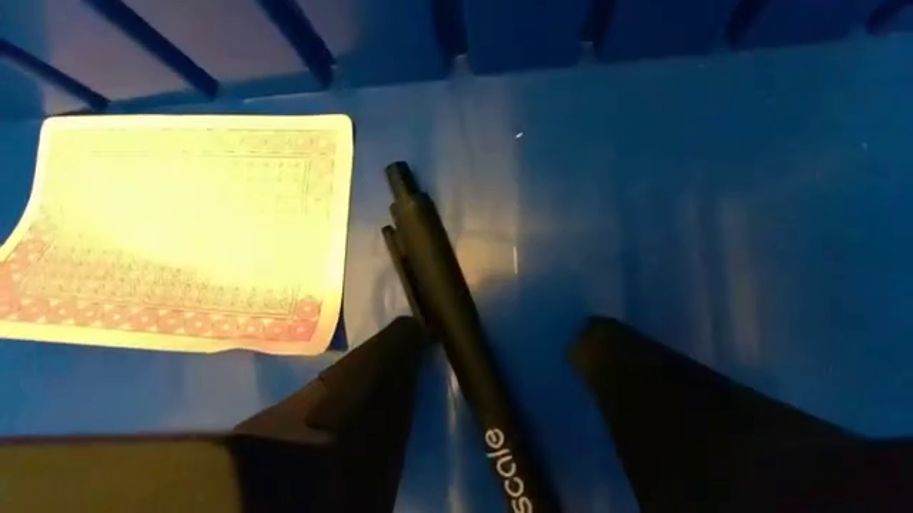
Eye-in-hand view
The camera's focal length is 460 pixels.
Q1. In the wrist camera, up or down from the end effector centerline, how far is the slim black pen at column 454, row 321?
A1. That's 0.5 centimeters up, gripper frame.

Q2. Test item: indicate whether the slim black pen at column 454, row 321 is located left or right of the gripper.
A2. Left!

